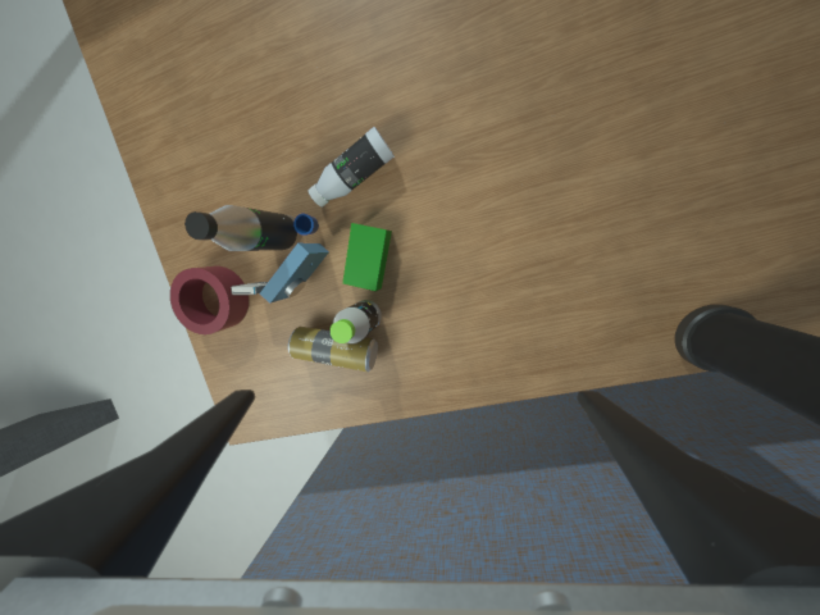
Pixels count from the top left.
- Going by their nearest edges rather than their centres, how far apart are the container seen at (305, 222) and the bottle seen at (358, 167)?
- About 2.4 centimeters
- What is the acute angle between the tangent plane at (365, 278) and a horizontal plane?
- About 0 degrees
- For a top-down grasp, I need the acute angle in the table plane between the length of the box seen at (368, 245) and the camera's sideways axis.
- About 79 degrees
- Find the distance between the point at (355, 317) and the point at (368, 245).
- About 10.8 centimeters
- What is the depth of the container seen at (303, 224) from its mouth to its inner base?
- About 1.7 centimeters
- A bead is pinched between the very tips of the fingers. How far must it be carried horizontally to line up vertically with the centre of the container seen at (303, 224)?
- About 24.6 centimeters
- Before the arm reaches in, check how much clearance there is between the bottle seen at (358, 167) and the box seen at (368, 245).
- About 4.2 centimeters
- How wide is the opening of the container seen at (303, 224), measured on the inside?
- About 2.6 centimeters
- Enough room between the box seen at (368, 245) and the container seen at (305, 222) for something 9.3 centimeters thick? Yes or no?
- No
